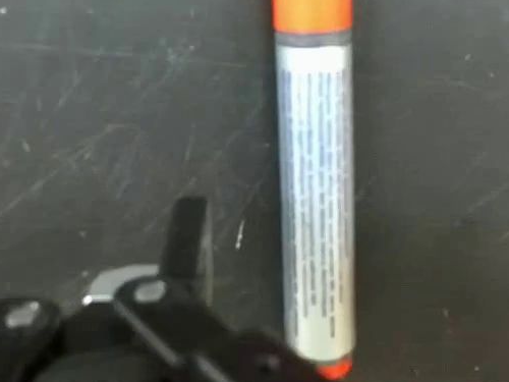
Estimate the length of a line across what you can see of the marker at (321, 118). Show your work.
True size ≈ 1.8 cm
Endpoints: (278, 120), (352, 118)
Size in the image = sqrt((352 - 278)^2 + (120 - 118)^2) = 74 px
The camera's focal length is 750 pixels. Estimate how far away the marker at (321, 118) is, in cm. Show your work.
Distance from the camera = focal length * true size / size in the image = 750 * 1.8 / 74 = 18.2 cm
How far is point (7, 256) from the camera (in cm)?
20.0
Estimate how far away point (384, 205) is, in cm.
20.3
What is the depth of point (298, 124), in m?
0.178
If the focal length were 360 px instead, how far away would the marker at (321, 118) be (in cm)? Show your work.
Distance from the camera = focal length * true size / size in the image = 360 * 1.8 / 74 = 8.8 cm
